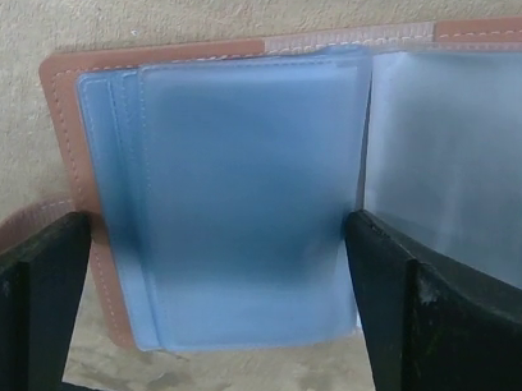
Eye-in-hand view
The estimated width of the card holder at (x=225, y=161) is 7.5 centimeters.
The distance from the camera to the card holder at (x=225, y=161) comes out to 13.9 centimeters.
